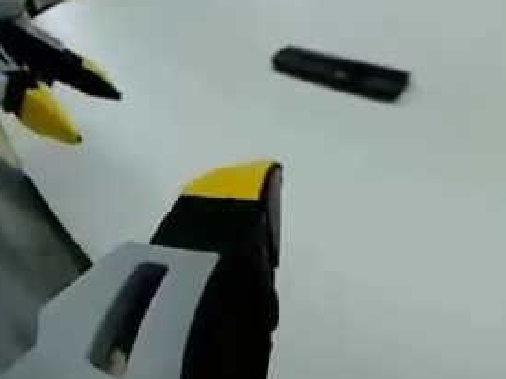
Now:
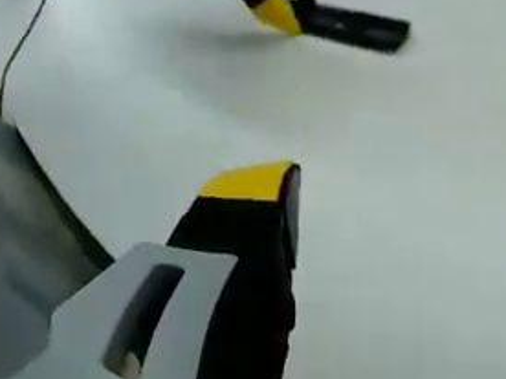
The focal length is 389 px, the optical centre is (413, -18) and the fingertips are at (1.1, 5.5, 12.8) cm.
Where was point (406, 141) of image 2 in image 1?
[408, 180]
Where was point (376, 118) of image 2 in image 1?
[379, 159]
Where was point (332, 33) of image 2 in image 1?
[333, 82]
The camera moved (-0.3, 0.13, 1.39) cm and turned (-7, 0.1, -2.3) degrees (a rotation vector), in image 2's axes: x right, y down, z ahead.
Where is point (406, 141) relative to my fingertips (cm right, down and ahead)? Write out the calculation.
Match in image 1: (408, 180)
Lens distortion: too large to triangulate
Estimated depth ≈ 24.9 cm
Right of the camera ≈ -0.5 cm
Down from the camera ≈ 10.8 cm
Offset = (right, down, depth) - fingertips = (-0.5, 10.8, 24.9) - (1.1, 5.5, 12.8) = (-1.6, 5.3, 12.1) cm
Between the fingers? no
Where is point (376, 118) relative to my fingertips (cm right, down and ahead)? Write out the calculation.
Match in image 1: (379, 159)
Lens distortion: too large to triangulate
Estimated depth ≈ 26.9 cm
Right of the camera ≈ -2.7 cm
Down from the camera ≈ 9.8 cm
Offset = (right, down, depth) - fingertips = (-2.7, 9.8, 26.9) - (1.1, 5.5, 12.8) = (-3.8, 4.3, 14.1) cm
Between the fingers? no
